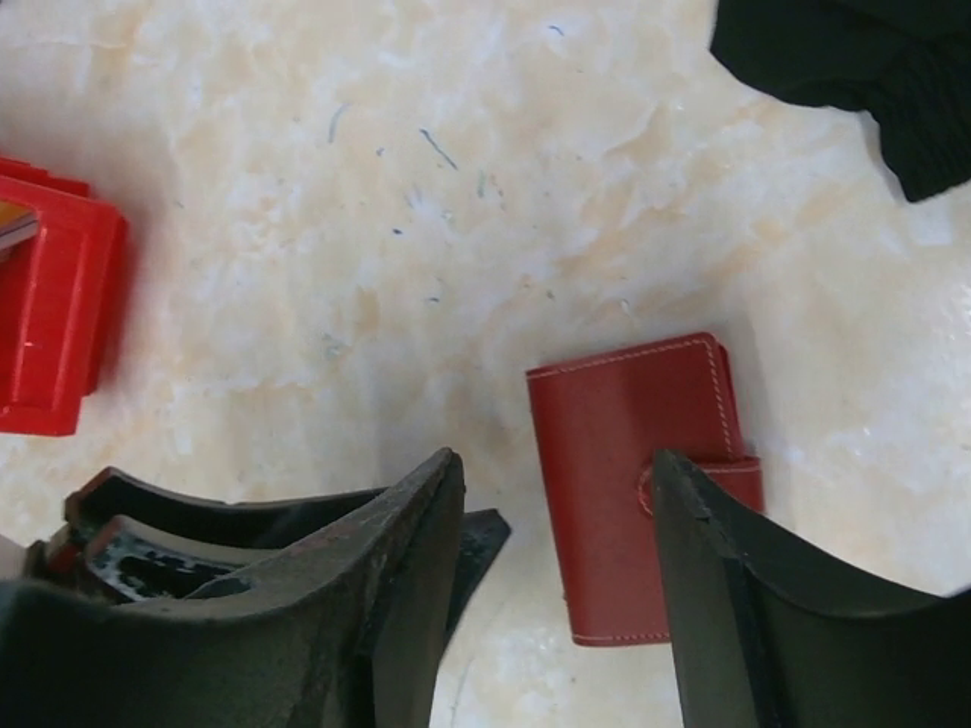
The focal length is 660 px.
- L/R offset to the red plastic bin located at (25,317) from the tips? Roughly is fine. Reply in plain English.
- 0.26 meters left.
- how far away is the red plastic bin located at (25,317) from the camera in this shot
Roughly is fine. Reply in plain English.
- Close to 0.31 meters.
